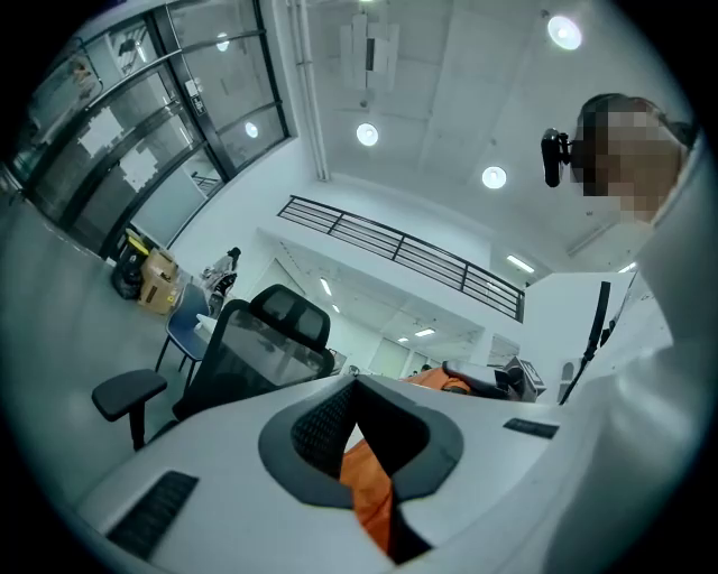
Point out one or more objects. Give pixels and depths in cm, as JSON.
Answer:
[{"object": "chair", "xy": [264, 348], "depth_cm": 60.6}]

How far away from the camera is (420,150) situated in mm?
3693

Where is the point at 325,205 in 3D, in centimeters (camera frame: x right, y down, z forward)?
(-81.7, -203.5, 393.6)

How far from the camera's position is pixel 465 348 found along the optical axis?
4.883 meters

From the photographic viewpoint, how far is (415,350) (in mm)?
7530

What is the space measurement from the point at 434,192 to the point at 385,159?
1774mm

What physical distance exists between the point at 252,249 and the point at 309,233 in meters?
1.604

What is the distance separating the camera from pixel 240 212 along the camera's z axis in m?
3.017

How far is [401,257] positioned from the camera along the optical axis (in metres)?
3.452

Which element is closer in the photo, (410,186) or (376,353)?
(410,186)

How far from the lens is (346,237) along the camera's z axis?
364.6cm

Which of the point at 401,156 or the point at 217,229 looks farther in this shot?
the point at 401,156

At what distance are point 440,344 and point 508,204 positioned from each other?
505.8 centimetres

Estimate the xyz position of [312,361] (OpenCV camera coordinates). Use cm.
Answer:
(-20.0, 32.1, 68.6)

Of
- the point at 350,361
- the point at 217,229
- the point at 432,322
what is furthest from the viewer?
the point at 350,361

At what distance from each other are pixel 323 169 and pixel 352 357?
7.147 m

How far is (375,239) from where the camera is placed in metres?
3.573

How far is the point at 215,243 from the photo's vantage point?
277.4cm
